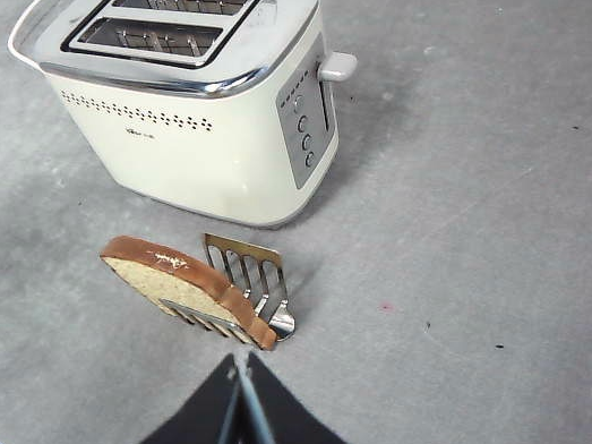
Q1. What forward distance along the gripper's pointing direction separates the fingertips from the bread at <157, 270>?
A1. 0.207 meters.

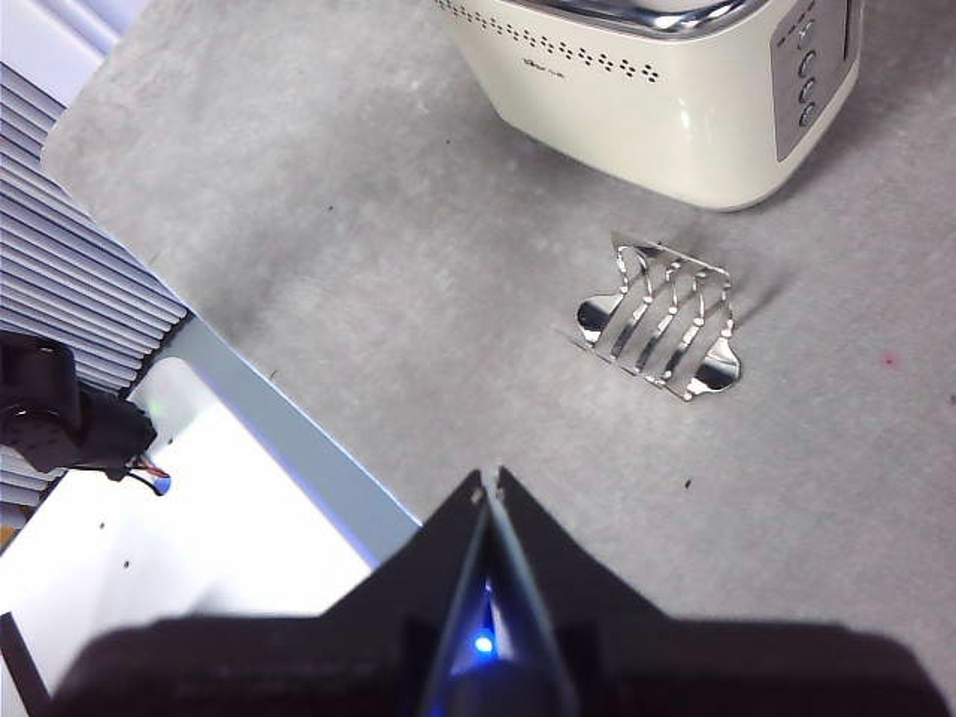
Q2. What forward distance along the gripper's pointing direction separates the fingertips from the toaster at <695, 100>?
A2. 0.256 meters.

